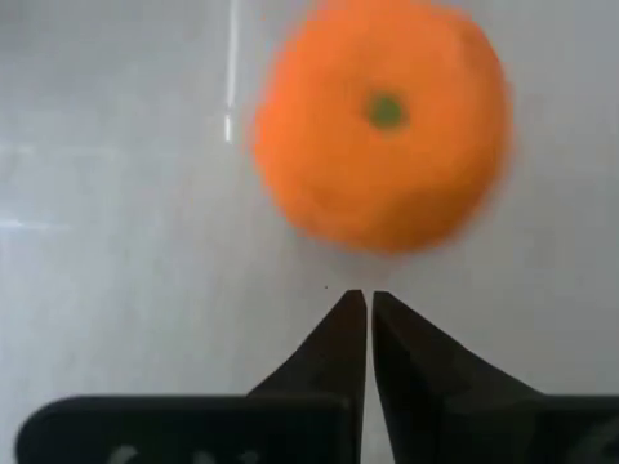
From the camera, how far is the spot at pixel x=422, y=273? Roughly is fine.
The depth is 0.15 meters.
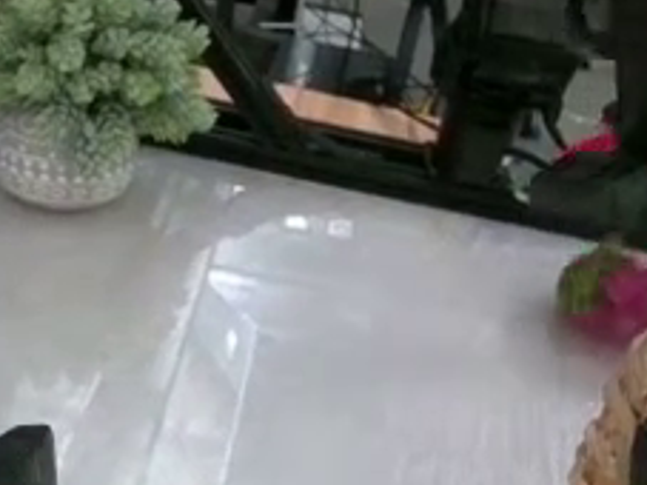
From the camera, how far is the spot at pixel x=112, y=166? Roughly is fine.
The depth is 0.55 meters.
